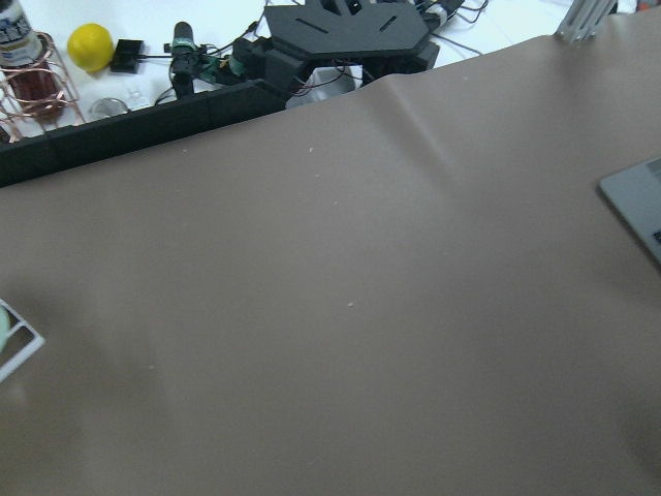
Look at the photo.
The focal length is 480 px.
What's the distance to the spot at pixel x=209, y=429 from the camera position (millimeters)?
454 mm
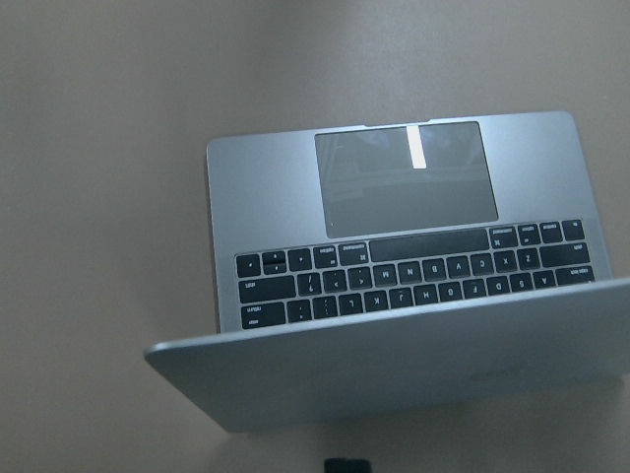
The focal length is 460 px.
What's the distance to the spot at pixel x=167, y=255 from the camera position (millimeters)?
342 mm
